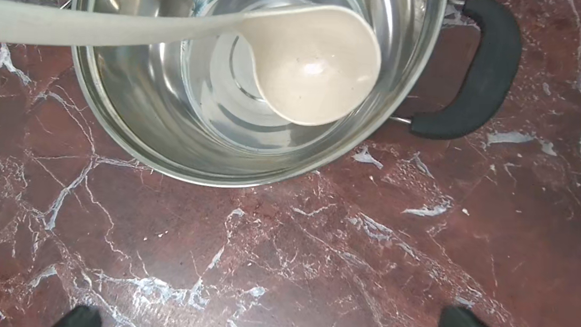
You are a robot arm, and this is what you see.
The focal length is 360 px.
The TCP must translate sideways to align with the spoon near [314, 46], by 3 centimeters to the right.
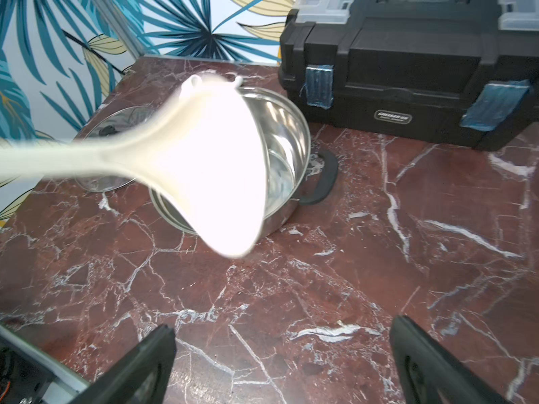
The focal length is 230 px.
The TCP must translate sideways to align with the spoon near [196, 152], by 5 centimeters to the left.
